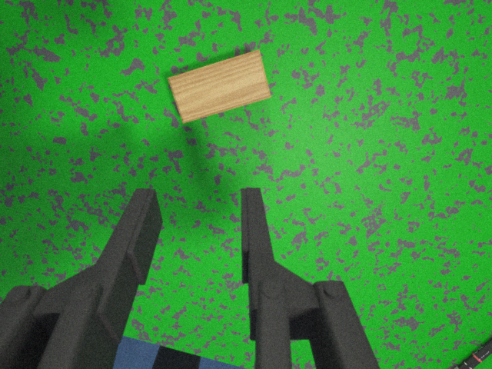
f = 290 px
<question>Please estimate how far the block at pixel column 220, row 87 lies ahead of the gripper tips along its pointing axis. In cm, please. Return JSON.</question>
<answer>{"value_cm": 9.3}</answer>
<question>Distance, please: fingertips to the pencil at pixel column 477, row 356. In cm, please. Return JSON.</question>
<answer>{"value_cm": 30.8}</answer>
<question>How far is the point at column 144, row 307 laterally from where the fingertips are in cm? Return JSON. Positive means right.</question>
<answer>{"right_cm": -7.0}</answer>
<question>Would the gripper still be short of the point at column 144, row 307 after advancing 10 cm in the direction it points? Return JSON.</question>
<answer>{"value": false}</answer>
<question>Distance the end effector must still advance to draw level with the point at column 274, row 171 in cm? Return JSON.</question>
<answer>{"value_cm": 9.4}</answer>
